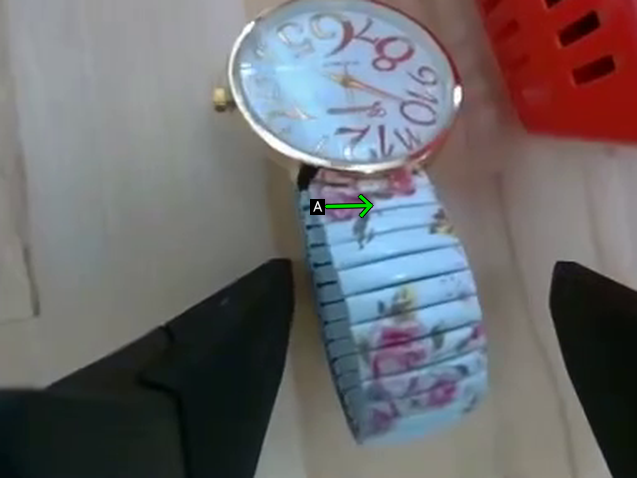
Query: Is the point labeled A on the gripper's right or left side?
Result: left
